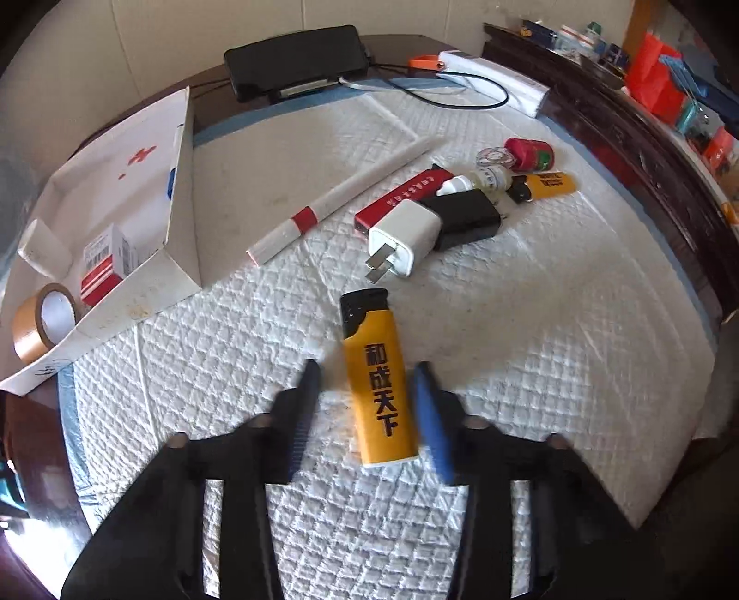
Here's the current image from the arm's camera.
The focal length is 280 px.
Q1. Is it the point at (509, 326) or the point at (407, 464) that's farther from the camera?
A1. The point at (509, 326) sits farther back.

Q2. From where this photo was taken, how far away is the point at (570, 368), in m?
A2. Somewhere near 0.125 meters.

Q3. For this image, determine the depth of the point at (299, 293). Report lengths in m.
A3. About 0.143 meters.

